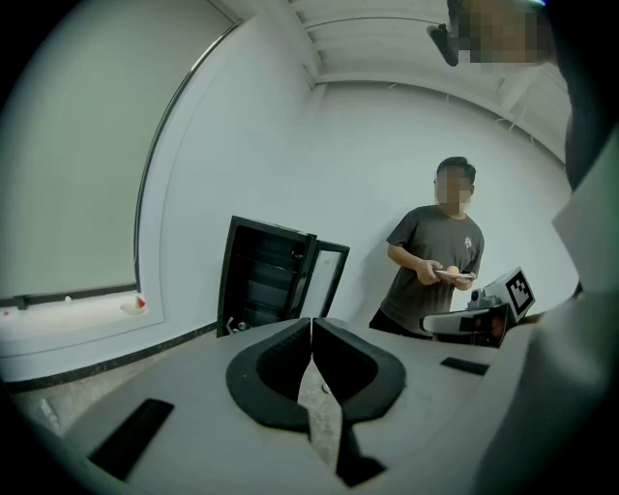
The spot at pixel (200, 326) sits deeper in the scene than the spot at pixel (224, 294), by 27.7 centimetres.
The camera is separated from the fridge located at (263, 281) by 88.1 centimetres.
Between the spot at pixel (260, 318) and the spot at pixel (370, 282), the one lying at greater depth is the spot at pixel (370, 282).
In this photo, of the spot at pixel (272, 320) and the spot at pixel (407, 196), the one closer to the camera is the spot at pixel (272, 320).
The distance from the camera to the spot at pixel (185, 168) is 58.8 centimetres.
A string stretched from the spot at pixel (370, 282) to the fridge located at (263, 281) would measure 87.8 centimetres.
